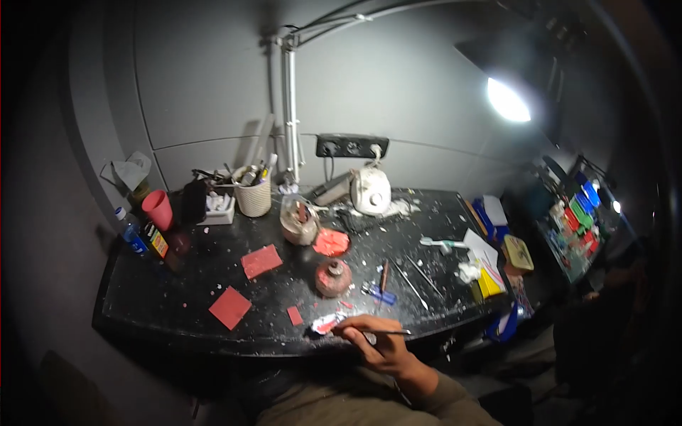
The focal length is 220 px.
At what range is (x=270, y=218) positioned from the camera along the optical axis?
0.564 m

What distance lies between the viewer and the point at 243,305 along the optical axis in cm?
39.9

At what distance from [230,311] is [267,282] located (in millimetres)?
105

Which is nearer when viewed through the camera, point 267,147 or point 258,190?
point 258,190

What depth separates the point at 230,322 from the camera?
0.367 m

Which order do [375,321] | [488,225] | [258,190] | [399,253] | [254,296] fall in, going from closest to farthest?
[375,321]
[254,296]
[258,190]
[399,253]
[488,225]

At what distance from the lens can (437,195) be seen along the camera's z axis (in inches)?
29.02

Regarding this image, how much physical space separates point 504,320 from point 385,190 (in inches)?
23.90

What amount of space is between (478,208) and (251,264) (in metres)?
0.941

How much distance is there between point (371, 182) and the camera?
1.954 ft

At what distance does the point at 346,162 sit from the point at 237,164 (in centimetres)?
34.1

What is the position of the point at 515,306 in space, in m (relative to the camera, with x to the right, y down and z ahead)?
(0.653, 0.299, 0.559)

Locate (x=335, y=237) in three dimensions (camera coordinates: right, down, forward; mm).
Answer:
(-3, 25, 422)

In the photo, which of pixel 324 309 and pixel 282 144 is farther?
pixel 282 144

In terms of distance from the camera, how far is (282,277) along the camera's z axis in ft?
1.508

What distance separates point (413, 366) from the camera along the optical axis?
0.287m

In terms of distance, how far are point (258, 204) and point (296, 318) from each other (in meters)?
0.289

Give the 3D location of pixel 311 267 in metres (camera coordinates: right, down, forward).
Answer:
(-0.060, 0.097, 0.493)

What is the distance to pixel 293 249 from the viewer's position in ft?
1.698

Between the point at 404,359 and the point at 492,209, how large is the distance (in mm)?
877

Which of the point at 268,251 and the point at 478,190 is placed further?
the point at 478,190

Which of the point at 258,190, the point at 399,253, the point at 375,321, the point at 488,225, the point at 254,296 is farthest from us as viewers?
the point at 488,225

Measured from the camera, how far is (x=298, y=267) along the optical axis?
48.6 centimetres
